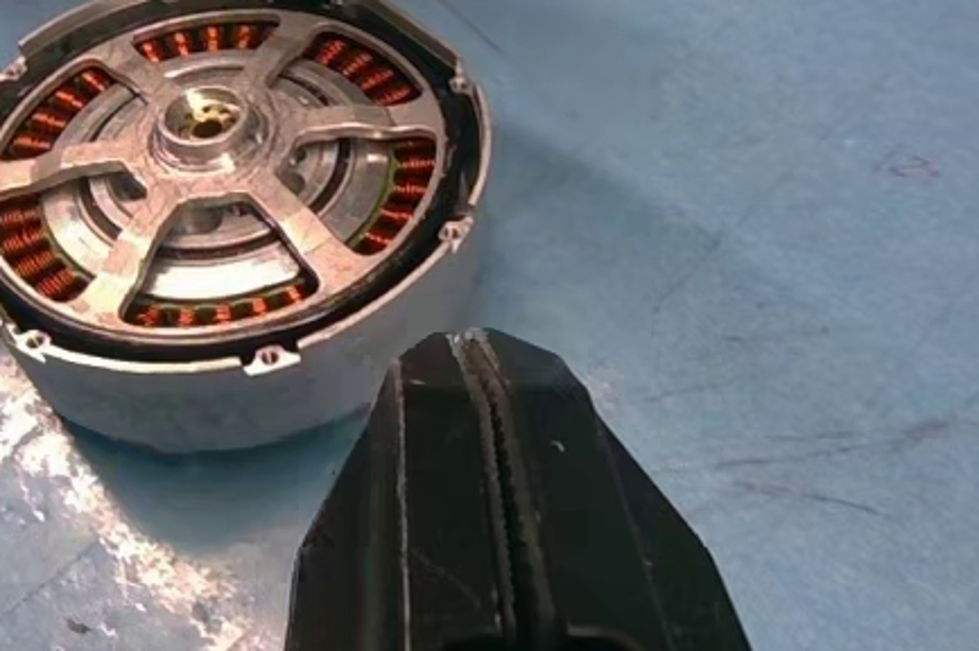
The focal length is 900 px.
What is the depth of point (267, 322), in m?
0.132
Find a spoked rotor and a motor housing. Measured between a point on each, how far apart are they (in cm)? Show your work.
Spoked rotor: pixel (213, 184), depth ≈ 14.9 cm
Motor housing: pixel (172, 396), depth ≈ 13.0 cm
Gap across the image ≈ 3.3 cm
Depth gap = 14.9 - 13.0 = 1.9 cm
Distance = √(gap across the image² + depth gap²) = √(3.3² + 1.9²) = 3.8 cm
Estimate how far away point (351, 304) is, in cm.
13.6
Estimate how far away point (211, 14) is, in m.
0.179
